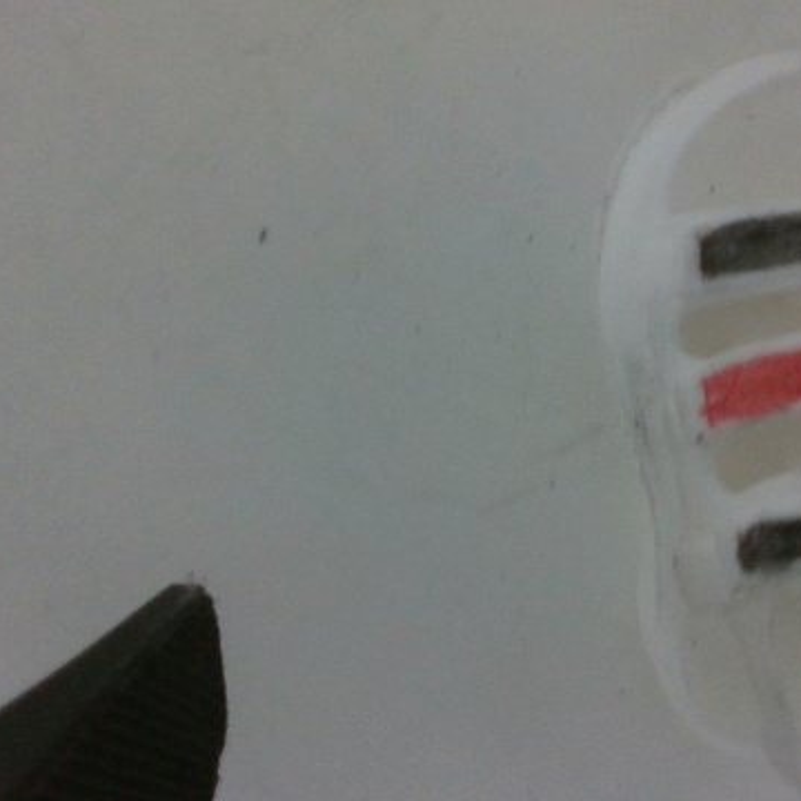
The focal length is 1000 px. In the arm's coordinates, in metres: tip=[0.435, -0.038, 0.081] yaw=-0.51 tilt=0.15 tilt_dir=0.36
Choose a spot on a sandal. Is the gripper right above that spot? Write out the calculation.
Sandal: pixel (788, 512)
Spot straight below the gripper: (470, 459)
Offset right in the image ≈ 0.051 m
Offset up in the image ≈ 0.000 m
Image right, in the arm's axes = (cos(yaw), sin(yaw)) = (cos(-0.51), sin(-0.51)) = (0.873, -0.488)
Image up, in the arm's axes = (-sin(yaw), cos(yaw)) = (0.488, 0.873)
Move = offset right * image right + offset up * image up = 0.051 * (0.873, -0.488) + 0.000 * (0.488, 0.873) = (0.045, -0.025) m
Target = tip + move = (0.435, -0.038) + (0.045, -0.025) = (0.480, -0.063) m
Distance to move = sqrt(0.045^2 + (-0.025)^2) = 0.051 m
Lined up (within 0.02 m)? 0.051 >= 0.02, so no
